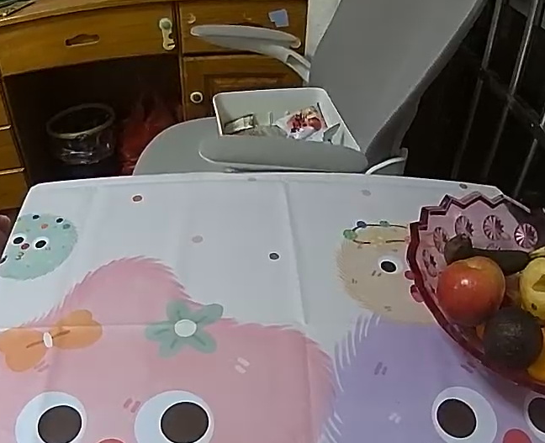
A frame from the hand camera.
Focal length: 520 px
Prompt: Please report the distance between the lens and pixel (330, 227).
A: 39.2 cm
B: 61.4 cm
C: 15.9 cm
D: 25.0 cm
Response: B

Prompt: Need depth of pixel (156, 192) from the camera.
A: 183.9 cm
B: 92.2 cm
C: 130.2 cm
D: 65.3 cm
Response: D

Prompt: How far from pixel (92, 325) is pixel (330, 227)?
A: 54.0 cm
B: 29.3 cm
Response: B

